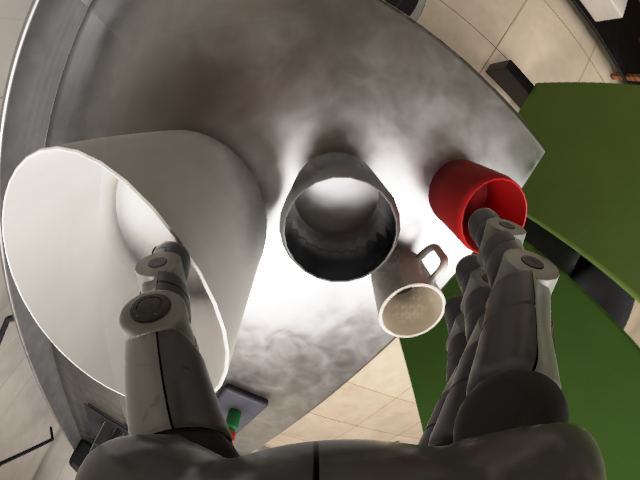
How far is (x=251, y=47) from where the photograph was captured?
0.978ft

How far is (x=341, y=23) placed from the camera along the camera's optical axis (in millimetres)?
284

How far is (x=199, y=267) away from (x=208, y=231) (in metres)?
0.038

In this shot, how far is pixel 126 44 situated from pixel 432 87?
0.449 m

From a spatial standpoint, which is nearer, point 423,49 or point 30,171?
point 30,171

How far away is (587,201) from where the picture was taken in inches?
19.81

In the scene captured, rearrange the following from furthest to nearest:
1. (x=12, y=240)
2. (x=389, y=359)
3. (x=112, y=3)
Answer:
1. (x=389, y=359)
2. (x=112, y=3)
3. (x=12, y=240)

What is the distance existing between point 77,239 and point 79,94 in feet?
0.821

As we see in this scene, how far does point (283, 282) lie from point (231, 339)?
0.236 m

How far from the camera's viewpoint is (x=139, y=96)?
0.319 m

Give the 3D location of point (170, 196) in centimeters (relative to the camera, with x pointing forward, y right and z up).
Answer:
(17.2, -10.2, 3.0)

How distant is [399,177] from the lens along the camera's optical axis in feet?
1.209

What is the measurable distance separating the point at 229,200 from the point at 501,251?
0.755ft

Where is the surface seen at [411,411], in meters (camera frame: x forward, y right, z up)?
(2.097, 0.810, -1.519)

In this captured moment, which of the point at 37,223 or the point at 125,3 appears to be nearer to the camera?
the point at 37,223

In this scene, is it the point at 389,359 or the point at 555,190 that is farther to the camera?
the point at 389,359

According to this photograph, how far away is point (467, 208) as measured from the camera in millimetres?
379

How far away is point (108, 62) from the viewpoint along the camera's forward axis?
0.952ft

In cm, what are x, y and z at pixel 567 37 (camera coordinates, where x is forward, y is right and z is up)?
(85.2, 140.0, 114.6)

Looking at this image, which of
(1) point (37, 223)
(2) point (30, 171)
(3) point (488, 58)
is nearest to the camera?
(2) point (30, 171)

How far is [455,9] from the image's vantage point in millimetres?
901

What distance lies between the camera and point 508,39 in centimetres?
93.1

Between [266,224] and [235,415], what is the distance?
47.5 centimetres
